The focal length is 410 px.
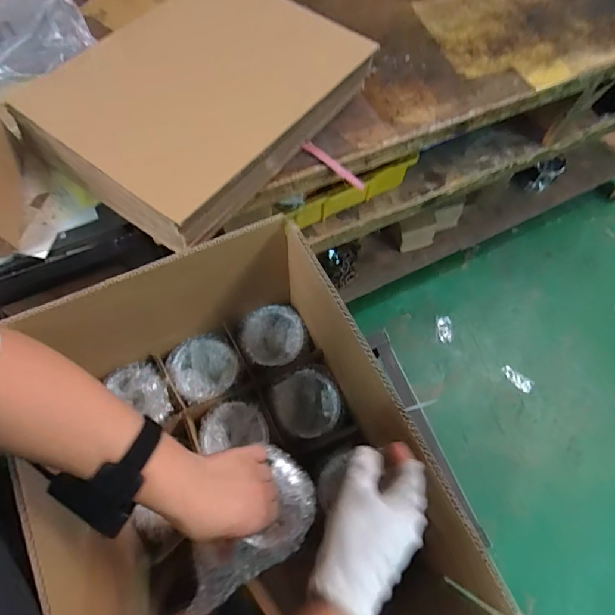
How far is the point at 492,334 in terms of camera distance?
133.9 centimetres

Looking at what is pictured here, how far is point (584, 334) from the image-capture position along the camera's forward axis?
1.36m

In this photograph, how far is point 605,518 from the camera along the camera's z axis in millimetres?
1151

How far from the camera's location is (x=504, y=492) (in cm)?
115.8

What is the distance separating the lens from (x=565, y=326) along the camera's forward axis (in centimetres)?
137.0

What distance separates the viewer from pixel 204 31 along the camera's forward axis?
2.055 feet

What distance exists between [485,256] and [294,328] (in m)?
1.01

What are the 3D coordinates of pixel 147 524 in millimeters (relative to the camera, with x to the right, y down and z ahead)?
(-209, 282, 535)

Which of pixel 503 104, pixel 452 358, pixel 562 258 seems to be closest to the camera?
pixel 503 104

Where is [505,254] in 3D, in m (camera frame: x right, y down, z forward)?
(0.693, -0.186, 1.426)

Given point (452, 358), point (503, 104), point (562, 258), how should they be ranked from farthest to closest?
point (562, 258) → point (452, 358) → point (503, 104)

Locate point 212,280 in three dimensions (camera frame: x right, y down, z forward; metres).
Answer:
(-0.126, -0.036, 0.543)

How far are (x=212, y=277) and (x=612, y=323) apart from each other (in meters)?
1.45

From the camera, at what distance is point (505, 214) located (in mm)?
1268

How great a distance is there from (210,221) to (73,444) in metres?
0.32

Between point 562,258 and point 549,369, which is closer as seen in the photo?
point 549,369

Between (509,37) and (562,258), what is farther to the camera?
(562,258)

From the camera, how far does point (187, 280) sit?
20.23 inches

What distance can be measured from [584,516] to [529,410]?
31.7cm

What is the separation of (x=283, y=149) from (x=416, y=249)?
74.2 cm

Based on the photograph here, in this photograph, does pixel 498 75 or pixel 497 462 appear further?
pixel 497 462

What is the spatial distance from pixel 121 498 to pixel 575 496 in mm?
1324

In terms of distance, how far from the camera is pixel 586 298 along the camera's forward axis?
1.43 m
